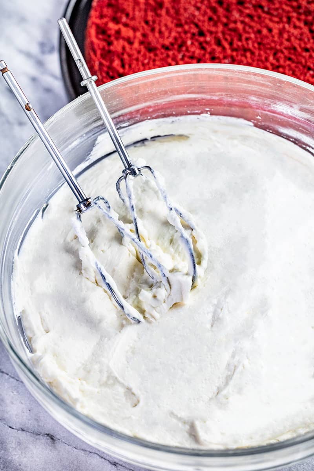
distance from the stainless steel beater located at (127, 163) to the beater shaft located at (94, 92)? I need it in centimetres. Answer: 5.1 centimetres
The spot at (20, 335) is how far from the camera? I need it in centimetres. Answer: 52.1 centimetres
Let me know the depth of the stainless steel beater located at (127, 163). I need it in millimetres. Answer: 511 millimetres
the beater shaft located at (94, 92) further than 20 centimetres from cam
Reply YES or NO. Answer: YES
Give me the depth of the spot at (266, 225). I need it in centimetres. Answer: 52.4 centimetres
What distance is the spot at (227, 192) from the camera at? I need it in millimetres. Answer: 541 millimetres
